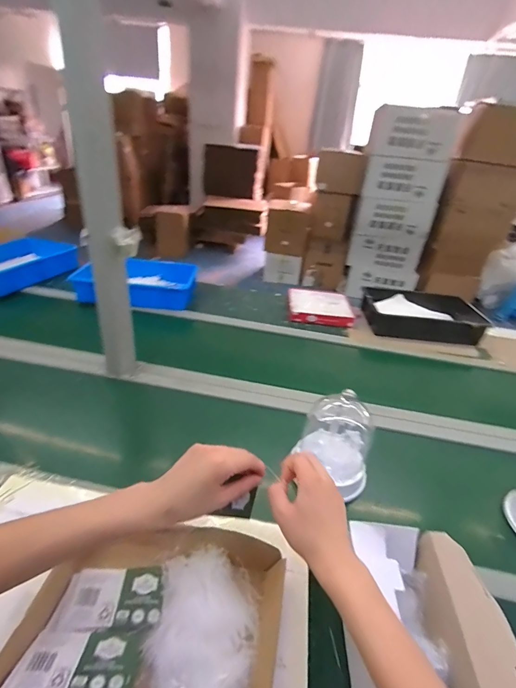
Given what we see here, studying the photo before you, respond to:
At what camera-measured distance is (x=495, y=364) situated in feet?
3.827

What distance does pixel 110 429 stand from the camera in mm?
1079

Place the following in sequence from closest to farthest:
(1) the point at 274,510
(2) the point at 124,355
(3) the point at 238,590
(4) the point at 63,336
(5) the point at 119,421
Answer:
1. (1) the point at 274,510
2. (3) the point at 238,590
3. (2) the point at 124,355
4. (5) the point at 119,421
5. (4) the point at 63,336

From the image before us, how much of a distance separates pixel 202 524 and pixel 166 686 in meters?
0.186

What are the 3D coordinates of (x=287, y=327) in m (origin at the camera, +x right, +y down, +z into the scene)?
(0.106, -0.059, 1.268)

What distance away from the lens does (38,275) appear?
1380 mm

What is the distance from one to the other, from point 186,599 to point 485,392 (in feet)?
3.510

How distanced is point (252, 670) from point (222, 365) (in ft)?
3.018

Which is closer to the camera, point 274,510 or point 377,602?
point 377,602

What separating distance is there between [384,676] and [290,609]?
0.724ft

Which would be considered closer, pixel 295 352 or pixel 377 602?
pixel 377 602

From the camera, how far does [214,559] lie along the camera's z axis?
0.527 meters

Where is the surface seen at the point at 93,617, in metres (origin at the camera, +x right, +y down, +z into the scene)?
(-0.218, 0.361, 0.464)

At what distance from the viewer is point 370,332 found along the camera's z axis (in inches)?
50.75

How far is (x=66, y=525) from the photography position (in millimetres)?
374

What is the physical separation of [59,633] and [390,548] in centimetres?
45.1

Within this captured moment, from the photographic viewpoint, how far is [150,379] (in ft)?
3.122

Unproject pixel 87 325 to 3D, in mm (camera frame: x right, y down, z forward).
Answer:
(-659, -71, 1352)

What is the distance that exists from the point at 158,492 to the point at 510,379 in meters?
1.173

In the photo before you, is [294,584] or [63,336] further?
[63,336]

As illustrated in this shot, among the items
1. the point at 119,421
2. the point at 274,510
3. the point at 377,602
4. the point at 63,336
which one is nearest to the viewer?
the point at 377,602

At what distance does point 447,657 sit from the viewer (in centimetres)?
41.6

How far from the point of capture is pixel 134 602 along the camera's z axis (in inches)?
18.80
